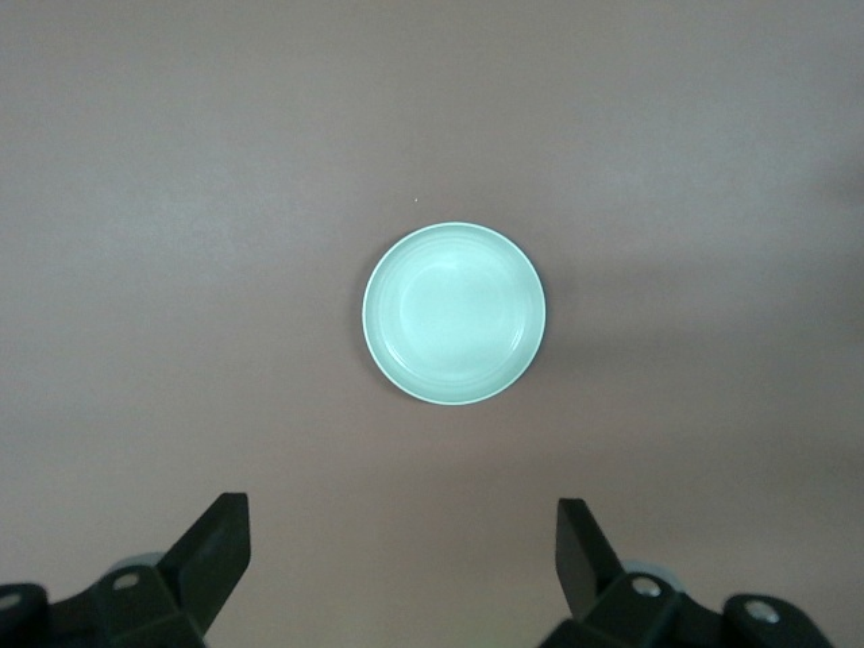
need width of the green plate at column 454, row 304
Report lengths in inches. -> ~7.0 in
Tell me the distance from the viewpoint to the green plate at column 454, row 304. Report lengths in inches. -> ~20.9 in
